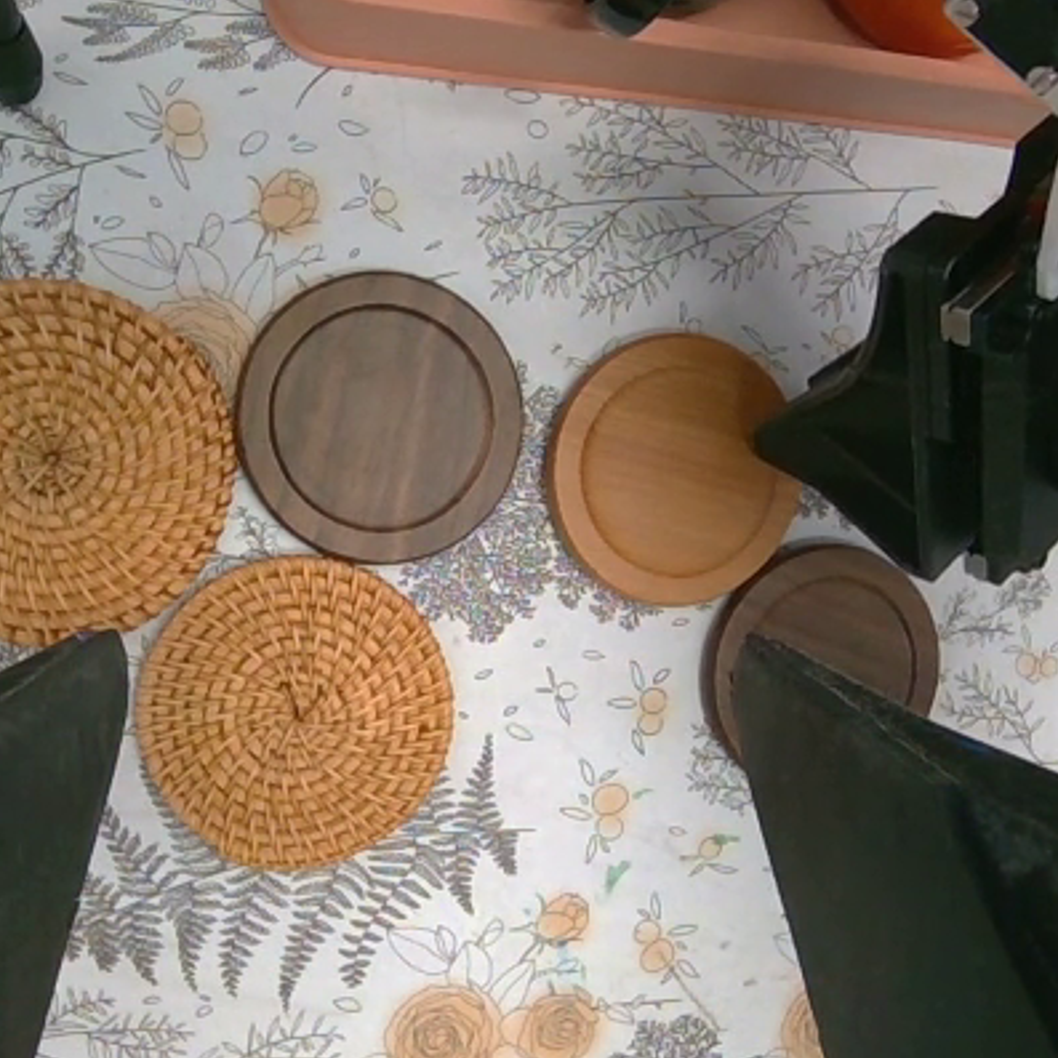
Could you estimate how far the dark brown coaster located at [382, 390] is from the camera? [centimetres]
approximately 32.3 cm
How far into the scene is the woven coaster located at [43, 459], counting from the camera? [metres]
approximately 0.304 m
